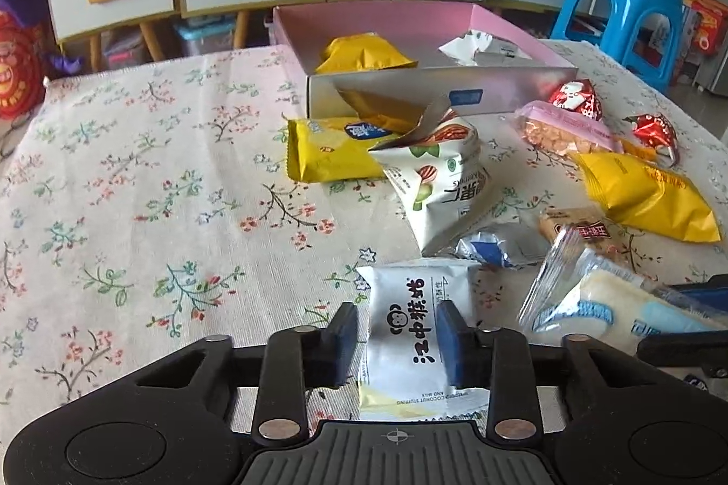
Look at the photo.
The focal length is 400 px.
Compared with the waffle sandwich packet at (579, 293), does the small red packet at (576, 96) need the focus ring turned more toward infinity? Yes.
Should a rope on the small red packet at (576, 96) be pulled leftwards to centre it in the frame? Yes.
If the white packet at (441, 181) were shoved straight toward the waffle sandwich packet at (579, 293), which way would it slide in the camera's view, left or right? Right.
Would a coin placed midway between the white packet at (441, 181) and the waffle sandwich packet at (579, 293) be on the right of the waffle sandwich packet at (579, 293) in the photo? No.
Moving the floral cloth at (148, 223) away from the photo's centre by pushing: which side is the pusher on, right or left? Right.
